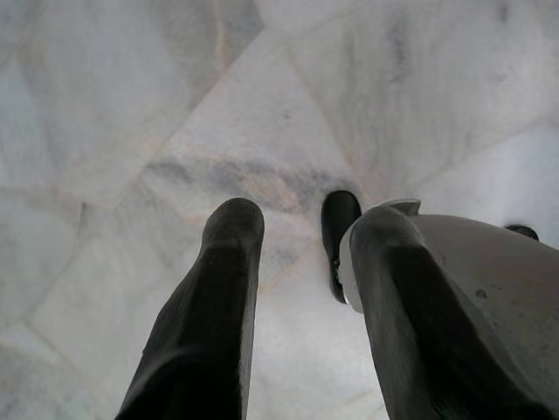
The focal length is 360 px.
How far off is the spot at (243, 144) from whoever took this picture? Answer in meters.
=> About 0.628 meters.
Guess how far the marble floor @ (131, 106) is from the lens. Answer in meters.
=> About 0.642 meters.
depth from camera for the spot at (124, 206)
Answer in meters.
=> About 0.665 meters.
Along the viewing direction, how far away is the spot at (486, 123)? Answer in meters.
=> About 0.589 meters.
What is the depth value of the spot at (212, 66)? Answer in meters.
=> About 0.618 meters.
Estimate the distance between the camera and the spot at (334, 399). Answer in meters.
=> About 0.662 meters.
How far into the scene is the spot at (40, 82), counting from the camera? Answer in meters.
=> About 0.657 meters.
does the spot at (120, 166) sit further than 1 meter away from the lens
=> No.
